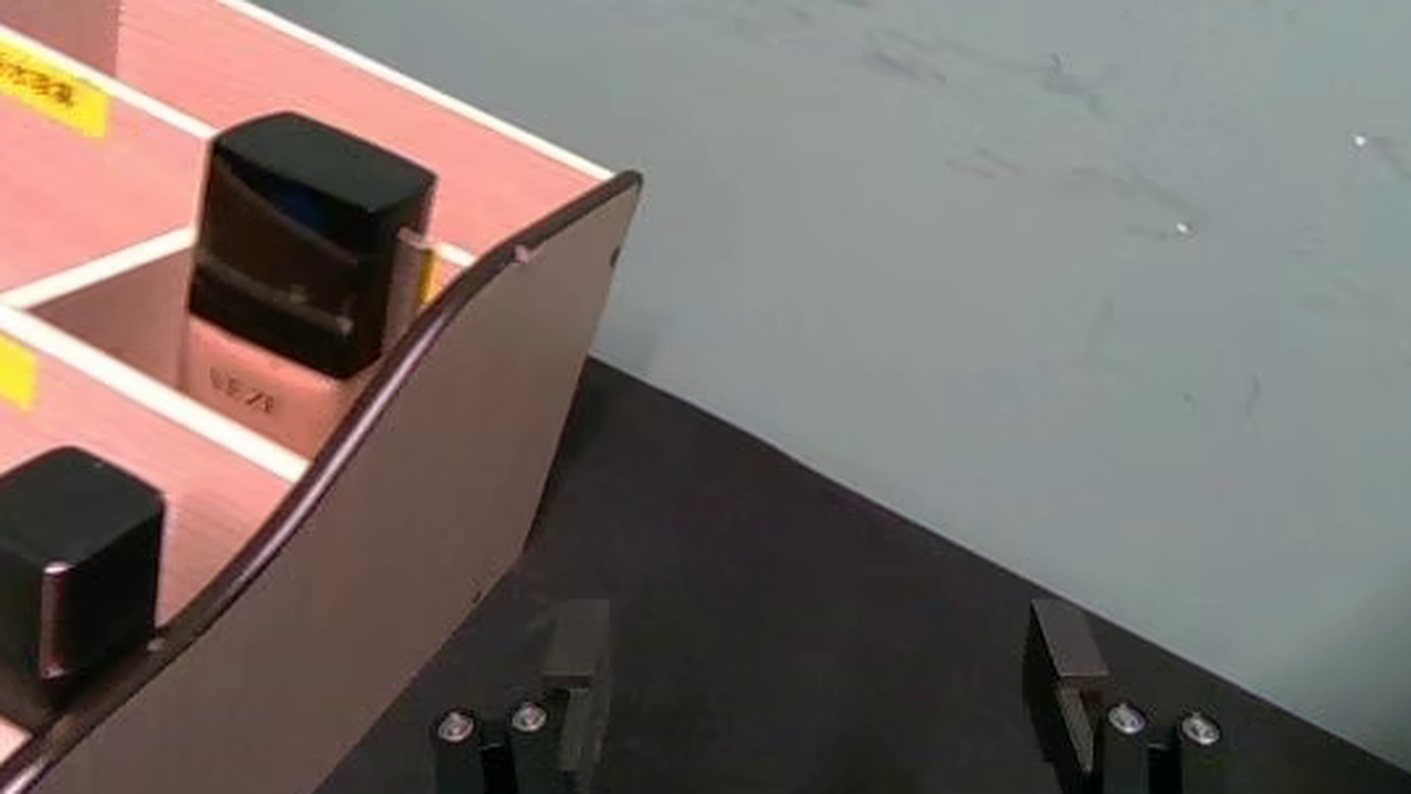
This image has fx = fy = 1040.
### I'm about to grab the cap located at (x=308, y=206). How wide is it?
The width of the cap located at (x=308, y=206) is 1.5 inches.

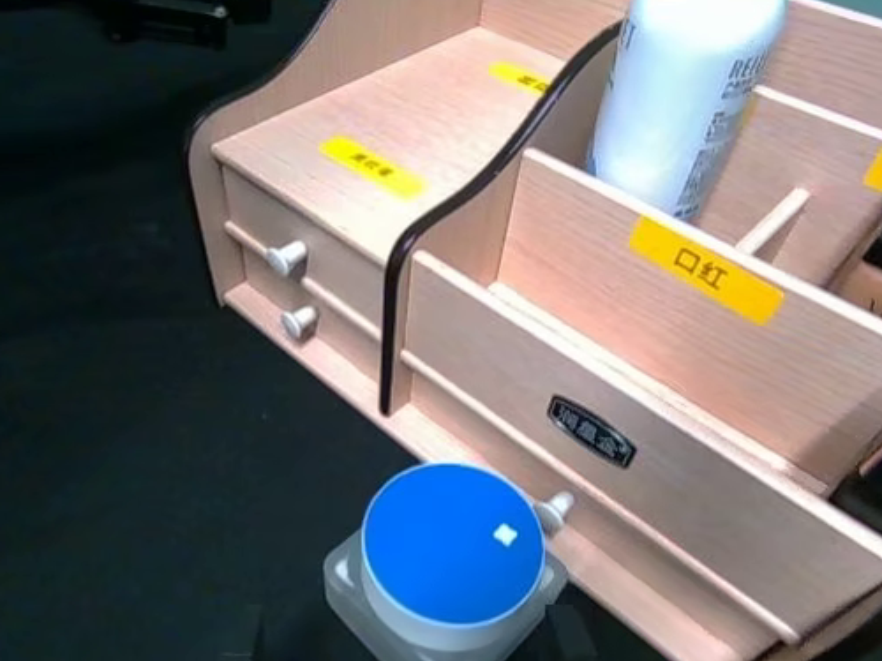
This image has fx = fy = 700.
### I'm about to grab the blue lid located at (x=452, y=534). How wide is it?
The width of the blue lid located at (x=452, y=534) is 2.0 inches.

